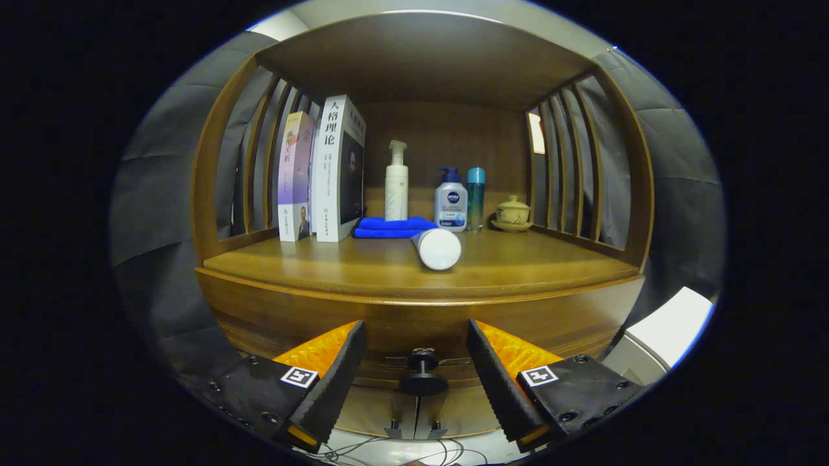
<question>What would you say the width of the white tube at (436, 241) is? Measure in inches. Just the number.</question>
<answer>1.5</answer>
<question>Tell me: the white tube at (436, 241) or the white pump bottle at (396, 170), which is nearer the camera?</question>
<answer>white tube</answer>
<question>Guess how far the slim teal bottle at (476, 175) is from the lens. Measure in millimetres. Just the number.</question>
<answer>373</answer>
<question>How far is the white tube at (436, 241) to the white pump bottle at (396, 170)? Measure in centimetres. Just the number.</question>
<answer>24.1</answer>
